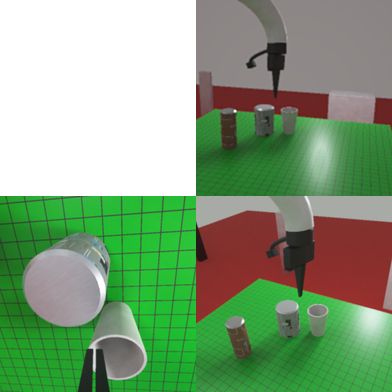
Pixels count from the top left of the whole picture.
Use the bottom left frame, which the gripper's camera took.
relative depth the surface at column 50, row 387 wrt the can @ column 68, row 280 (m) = 0.226
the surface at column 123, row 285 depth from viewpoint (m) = 0.266
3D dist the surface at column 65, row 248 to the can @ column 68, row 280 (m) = 0.025
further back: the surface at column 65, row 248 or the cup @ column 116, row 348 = cup @ column 116, row 348
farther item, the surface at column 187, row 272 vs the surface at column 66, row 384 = surface at column 66, row 384
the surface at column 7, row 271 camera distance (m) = 0.274
